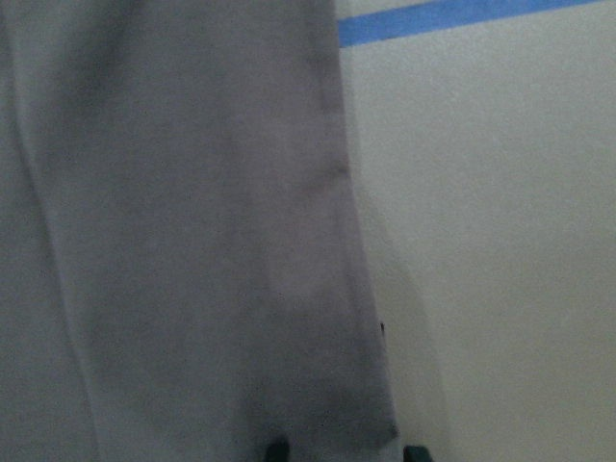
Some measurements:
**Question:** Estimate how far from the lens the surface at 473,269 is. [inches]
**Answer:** 6 in.

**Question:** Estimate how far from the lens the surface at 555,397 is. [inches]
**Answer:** 6 in.

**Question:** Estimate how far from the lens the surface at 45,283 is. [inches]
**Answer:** 7 in.

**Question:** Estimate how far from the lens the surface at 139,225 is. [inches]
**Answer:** 6 in.

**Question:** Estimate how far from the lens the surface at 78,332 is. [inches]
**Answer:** 6 in.

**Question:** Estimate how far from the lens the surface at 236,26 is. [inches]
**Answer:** 6 in.

